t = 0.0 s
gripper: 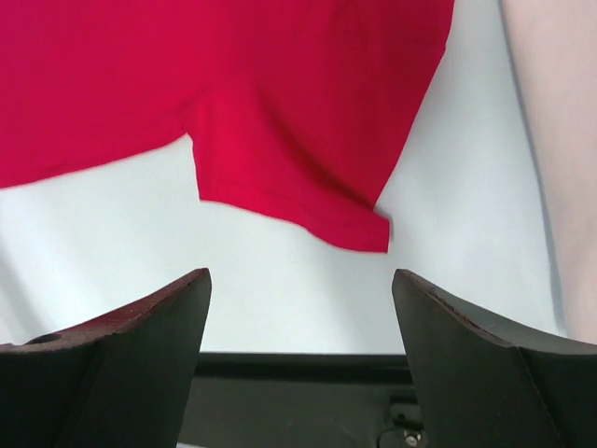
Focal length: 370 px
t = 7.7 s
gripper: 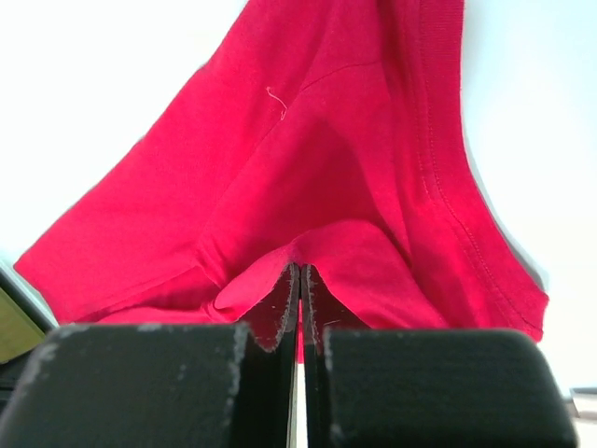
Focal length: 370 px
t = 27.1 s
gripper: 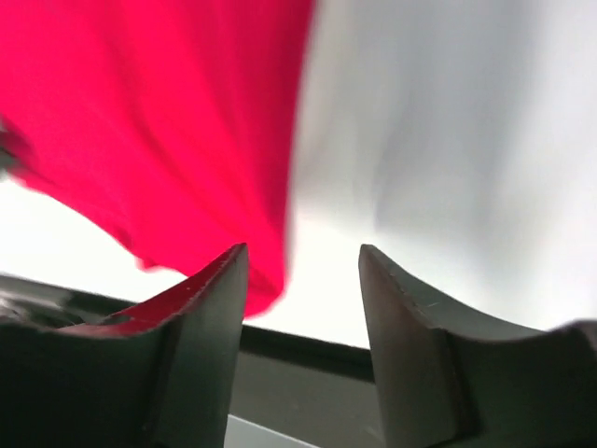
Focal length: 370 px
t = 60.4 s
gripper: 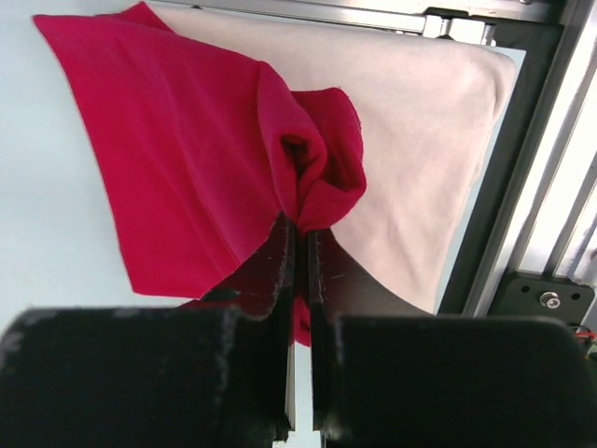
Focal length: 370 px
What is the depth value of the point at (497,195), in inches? 11.6 inches.
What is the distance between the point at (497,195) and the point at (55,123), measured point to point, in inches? 15.1 inches.
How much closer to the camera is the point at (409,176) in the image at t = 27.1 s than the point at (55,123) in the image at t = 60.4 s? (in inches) 6.4 inches.
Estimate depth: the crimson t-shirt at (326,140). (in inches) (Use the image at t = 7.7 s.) 8.1 inches.
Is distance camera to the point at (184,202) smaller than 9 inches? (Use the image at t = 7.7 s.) No.
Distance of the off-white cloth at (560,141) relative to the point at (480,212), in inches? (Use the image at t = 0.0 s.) 2.6 inches.
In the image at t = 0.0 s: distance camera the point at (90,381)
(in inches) 2.7 inches.
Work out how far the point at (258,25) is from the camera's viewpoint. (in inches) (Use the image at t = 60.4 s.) 9.0 inches.
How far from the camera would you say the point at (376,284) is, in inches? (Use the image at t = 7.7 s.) 8.9 inches.
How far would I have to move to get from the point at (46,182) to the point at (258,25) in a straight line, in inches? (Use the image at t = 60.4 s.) 9.7 inches.
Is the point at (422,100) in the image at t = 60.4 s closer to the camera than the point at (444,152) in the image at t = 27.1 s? No.
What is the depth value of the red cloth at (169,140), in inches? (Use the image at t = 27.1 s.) 8.0 inches.
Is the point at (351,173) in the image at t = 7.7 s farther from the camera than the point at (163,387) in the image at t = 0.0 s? Yes.
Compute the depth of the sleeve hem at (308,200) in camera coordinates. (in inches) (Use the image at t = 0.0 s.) 11.5 inches.
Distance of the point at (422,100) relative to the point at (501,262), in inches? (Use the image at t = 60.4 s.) 6.2 inches.
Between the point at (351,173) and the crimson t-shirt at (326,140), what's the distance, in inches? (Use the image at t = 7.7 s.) 1.0 inches.
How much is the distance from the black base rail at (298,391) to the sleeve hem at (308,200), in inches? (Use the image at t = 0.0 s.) 8.3 inches.
